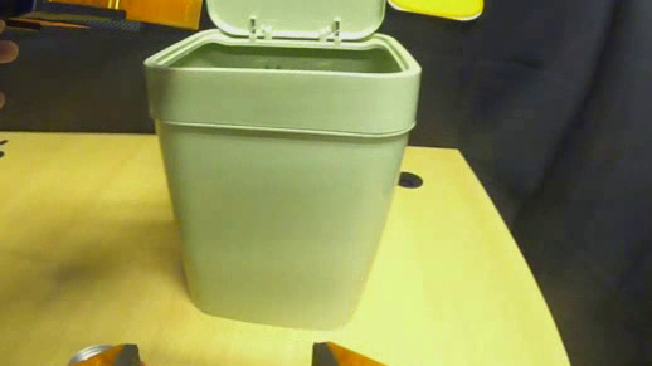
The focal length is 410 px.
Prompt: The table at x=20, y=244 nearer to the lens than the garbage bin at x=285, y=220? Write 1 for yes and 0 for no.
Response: 0

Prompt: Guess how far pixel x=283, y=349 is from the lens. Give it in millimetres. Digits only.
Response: 364

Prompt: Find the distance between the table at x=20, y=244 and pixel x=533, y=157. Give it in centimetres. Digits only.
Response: 92.2

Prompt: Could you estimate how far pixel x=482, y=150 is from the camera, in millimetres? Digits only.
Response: 756

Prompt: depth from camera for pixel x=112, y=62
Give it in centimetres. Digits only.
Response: 62.1

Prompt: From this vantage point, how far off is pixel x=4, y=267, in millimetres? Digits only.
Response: 394

